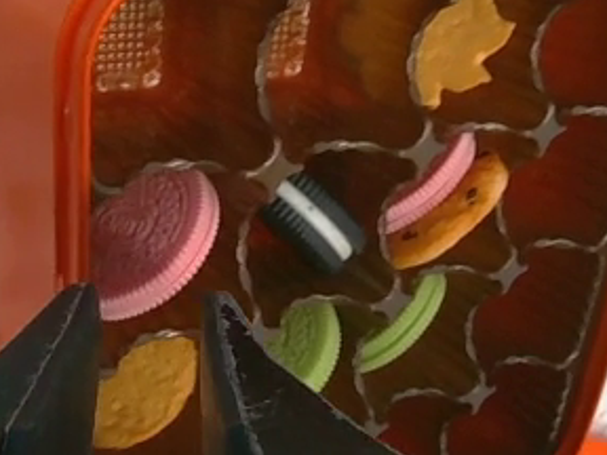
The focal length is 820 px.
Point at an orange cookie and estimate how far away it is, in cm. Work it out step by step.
Pixel: (443, 226)
Opposite edges: (394, 265), (504, 167)
Span in pixels = sqrt((504 - 394)^2 + (265 - 167)^2) = 147 px
Physical span ≈ 3.9 cm
Distance = focal length * physical span / span in pixels = 820 * 3.9 / 147 = 21.8 cm
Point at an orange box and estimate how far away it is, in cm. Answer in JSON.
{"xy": [218, 36], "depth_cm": 18.1}
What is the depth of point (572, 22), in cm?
23.3
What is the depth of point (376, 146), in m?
0.20
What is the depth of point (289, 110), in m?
0.21
